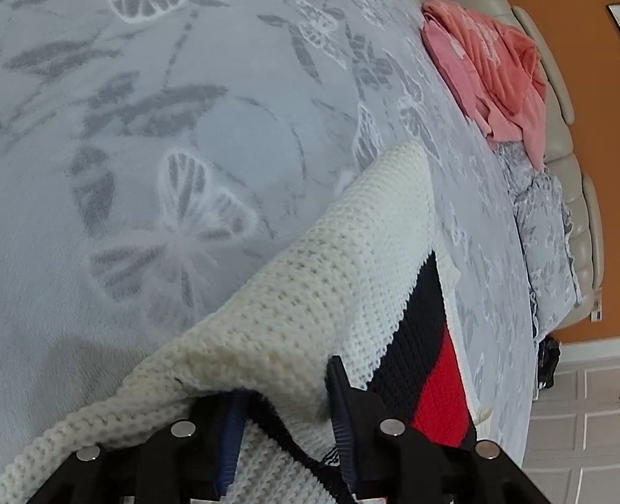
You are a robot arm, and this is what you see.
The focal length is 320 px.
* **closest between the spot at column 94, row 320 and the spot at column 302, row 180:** The spot at column 94, row 320
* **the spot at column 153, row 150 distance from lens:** 9.1 cm
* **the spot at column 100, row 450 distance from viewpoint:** 5.4 cm
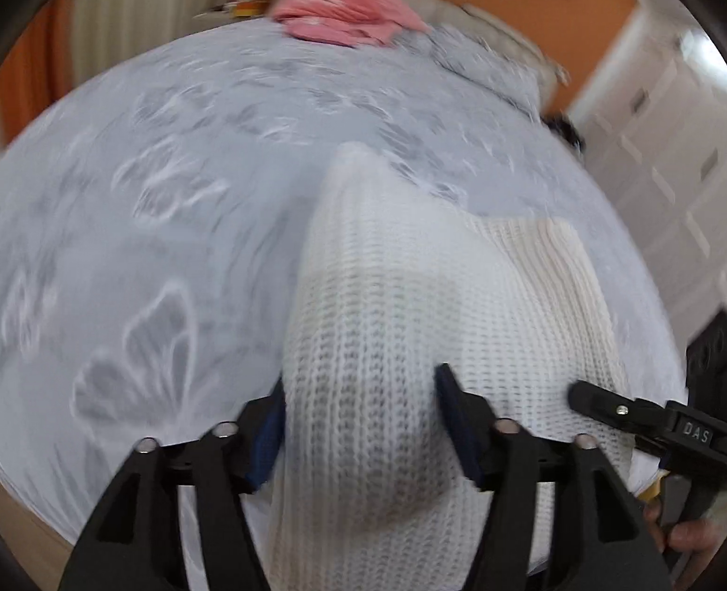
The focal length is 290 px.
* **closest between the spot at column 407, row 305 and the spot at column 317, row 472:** The spot at column 317, row 472
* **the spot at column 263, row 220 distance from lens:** 20.2 cm
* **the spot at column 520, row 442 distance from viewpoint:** 6.7 cm
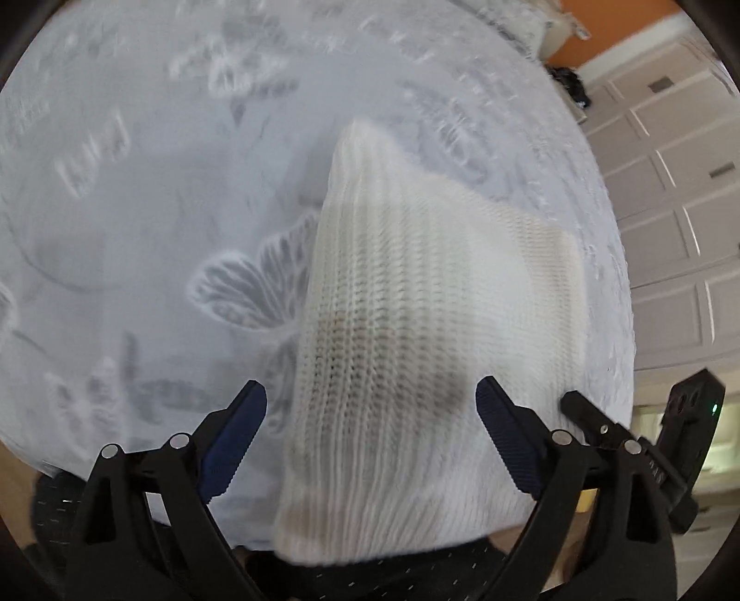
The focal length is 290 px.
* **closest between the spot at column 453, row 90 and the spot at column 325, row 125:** The spot at column 325, row 125
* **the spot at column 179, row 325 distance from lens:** 13.9 cm
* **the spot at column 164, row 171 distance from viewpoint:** 14.5 cm
